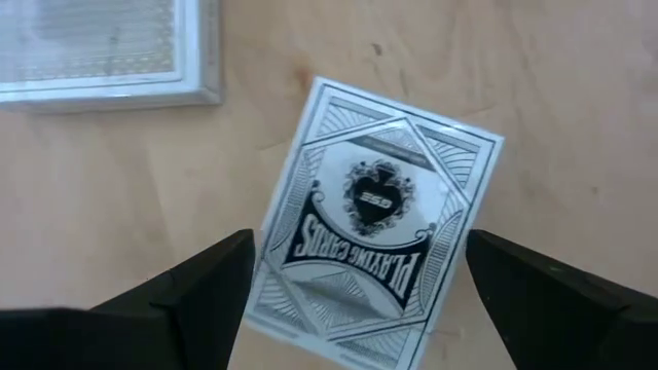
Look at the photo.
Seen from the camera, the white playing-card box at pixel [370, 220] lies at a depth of 11 cm.
